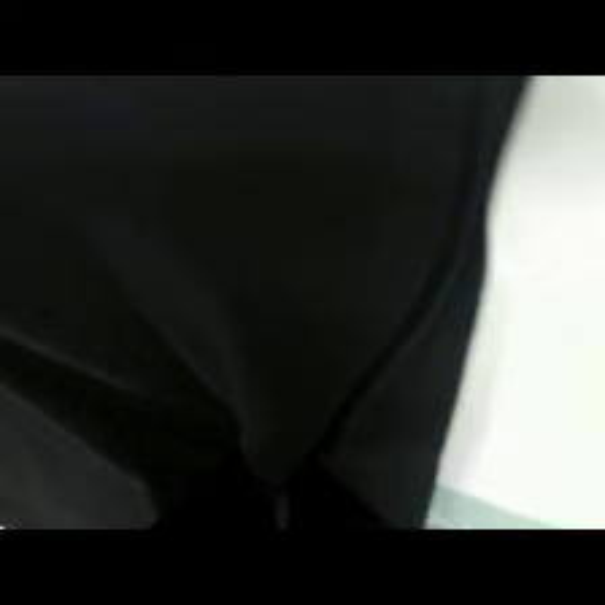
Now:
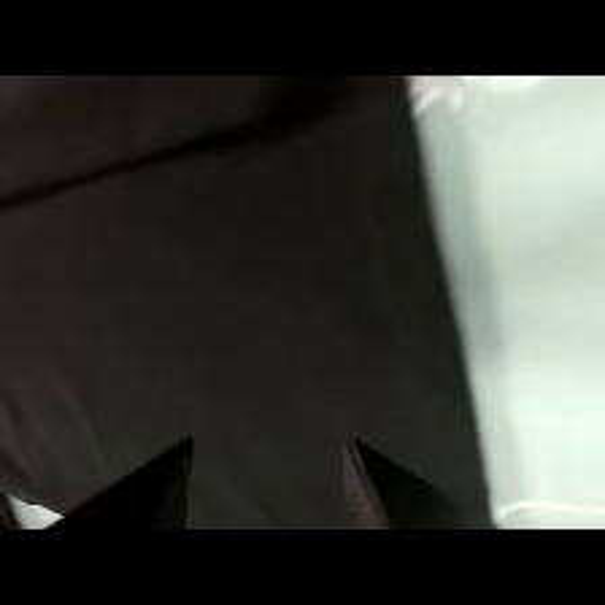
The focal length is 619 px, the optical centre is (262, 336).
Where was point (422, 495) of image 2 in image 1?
on the gripper
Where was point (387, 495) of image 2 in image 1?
on the gripper
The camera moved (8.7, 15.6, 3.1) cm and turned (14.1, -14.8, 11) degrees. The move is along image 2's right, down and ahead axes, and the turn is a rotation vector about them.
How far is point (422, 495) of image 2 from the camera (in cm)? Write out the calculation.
Match in image 1: it moves with the camera, so can't triangulate
Depth: about 14.8 cm
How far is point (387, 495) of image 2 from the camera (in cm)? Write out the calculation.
Match in image 1: it moves with the camera, so can't triangulate
Depth: about 15.0 cm
